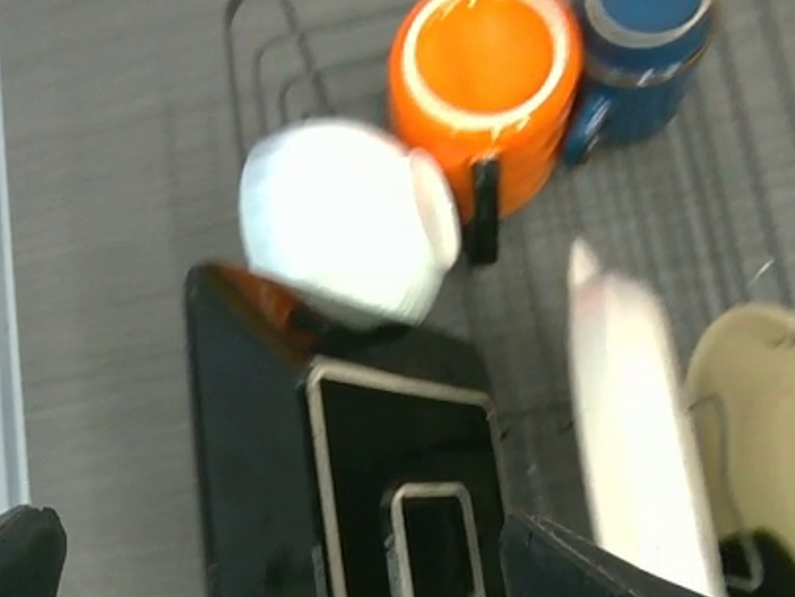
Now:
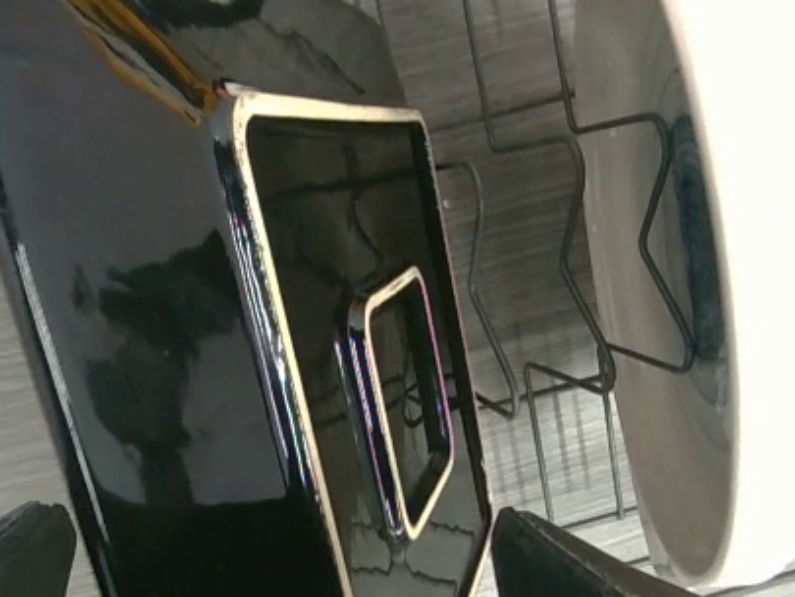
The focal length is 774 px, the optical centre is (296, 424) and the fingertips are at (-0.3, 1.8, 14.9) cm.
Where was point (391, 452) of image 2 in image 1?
[408, 584]
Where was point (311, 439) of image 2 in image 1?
[337, 556]
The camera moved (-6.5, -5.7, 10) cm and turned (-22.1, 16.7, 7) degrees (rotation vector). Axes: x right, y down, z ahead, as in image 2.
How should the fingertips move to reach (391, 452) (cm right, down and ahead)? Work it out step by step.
Match in image 1: (408, 584)
Lens distortion: small
Without the rotation = (408, 584) rotated by (22.1, -16.7, -7) degrees = (179, 279)
Disparity in x = 179 - 391 = -212 px
Pixels from centre = 179 - 296 = -117 px
Depth = (focal length · move right - pixels from centre · move ahead) / disparity = (774 · (-6.5) - (-117) · 10) / (-212) = (-5031 - (-1170)) / (-212) = -3861 / (-212) = 18.2 cm
Right of the camera = (x - centre x) · depth / focal length = (391 - 296) · 18.2 / 774 = 2.2 cm
Down from the camera = (y - centre y) · depth / focal length = (452 - 424) · 18.2 / 774 = 0.7 cm
Offset = (right, down, depth) - fingertips = (2.2, 0.7, 18.2) - (-0.3, 1.8, 14.9) = (2.5, -1.1, 3.3) cm
Between the fingers? no
